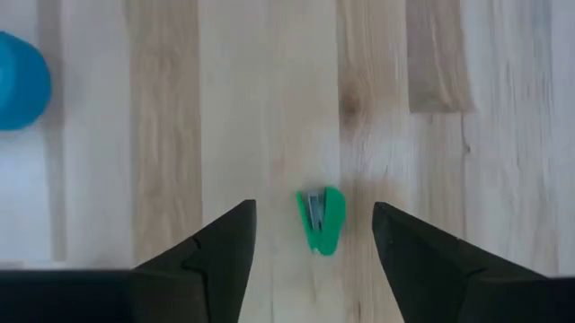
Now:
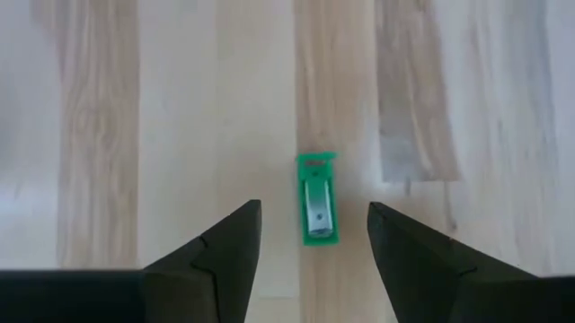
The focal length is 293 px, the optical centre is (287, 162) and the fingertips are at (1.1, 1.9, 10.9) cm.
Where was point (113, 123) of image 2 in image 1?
[177, 64]
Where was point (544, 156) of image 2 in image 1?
[543, 93]
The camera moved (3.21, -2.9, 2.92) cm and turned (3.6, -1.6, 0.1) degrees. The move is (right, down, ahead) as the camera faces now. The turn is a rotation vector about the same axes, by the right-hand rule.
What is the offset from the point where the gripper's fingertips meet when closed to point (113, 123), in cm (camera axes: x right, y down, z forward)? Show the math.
Same point in image 1: (177, 64)
Lens distortion: small
With the camera's turn undone = (177, 64) rotated by (-3.6, 1.6, -0.1) degrees = (188, 85)
Shift in x = 188 − 113 = 75 px
Pixels from centre = 188 − 287 = -99 px
Depth = (focal length × move right − pixels from centre × move ahead) ÷ shift = (293 × 3.21 − (-99) × 2.92) ÷ 75 = (940.53 − (-289.08)) ÷ 75 = 1229.61 ÷ 75 = 16.4 cm
Right of the camera = (x − centre x) × depth ÷ focal length = (113 − 287) × 16.4 ÷ 293 = -9.7 cm
Down from the camera = (y − centre y) × depth ÷ focal length = (123 − 162) × 16.4 ÷ 293 = -2.2 cm
From the fingertips = (right, down, depth) − fingertips = (-9.7, -2.2, 16.4) − (1.1, 1.9, 10.9) = (-10.8, -4.1, 5.5) cm
Between the fingers? no
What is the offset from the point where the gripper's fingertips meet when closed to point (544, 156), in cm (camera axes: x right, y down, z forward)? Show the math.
Same point in image 1: (543, 93)
Lens distortion: small
With the camera's turn undone = (543, 93) rotated by (-3.6, 1.6, -0.1) degrees = (554, 110)
Shift in y = 110 − 156 = -46 px
Pixels from centre = 110 − 162 = -52 px
Depth = (focal length × move down − pixels from centre × move ahead) ÷ shift = (293 × (-2.9) − (-52) × 2.92) ÷ (-46) = (-849.7 − (-151.84)) ÷ (-46) = -697.86 ÷ (-46) = 15.2 cm
Right of the camera ≈ 13.5 cm
Down from the camera ≈ -0.3 cm
From the fingertips = (right, down, depth) − fingertips = (13.5, -0.3, 15.2) − (1.1, 1.9, 10.9) = (12.4, -2.2, 4.3) cm
Between the fingers? no
